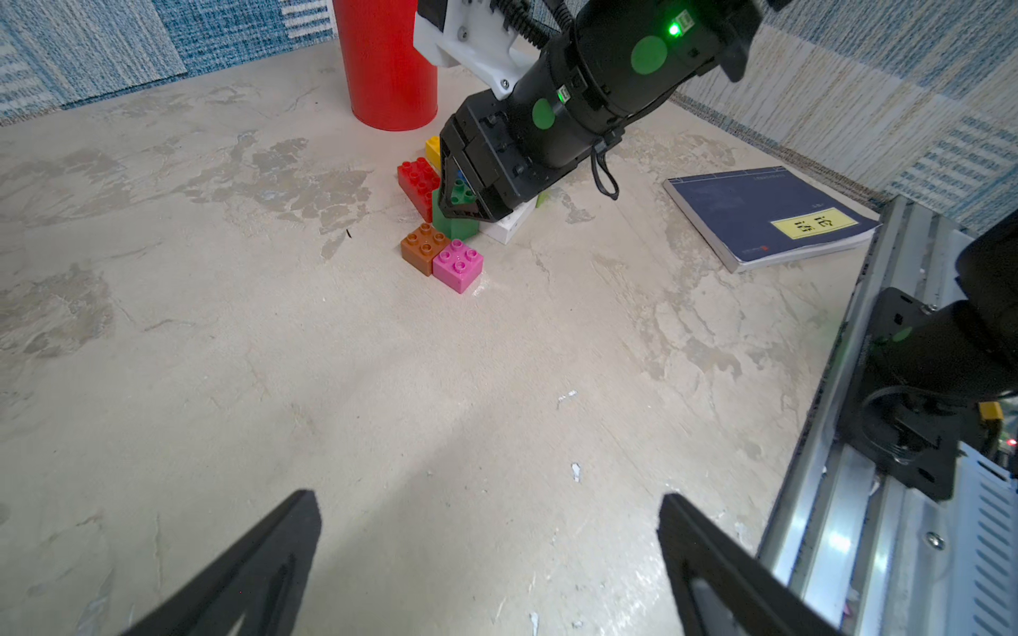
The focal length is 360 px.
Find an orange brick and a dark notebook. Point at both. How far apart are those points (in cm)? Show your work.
Orange brick: pixel (426, 241), depth ≈ 30.3 cm
Dark notebook: pixel (765, 219), depth ≈ 38.5 cm
Gap in the image plane ≈ 35.4 cm
Depth gap = 38.5 - 30.3 = 8.2 cm
Distance = sqrt(gap in the image plane^2 + depth gap^2) = sqrt(35.4^2 + 8.2^2) = 36.3 cm
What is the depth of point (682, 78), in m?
0.17
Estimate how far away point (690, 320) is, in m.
0.31
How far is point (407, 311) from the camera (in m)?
0.29
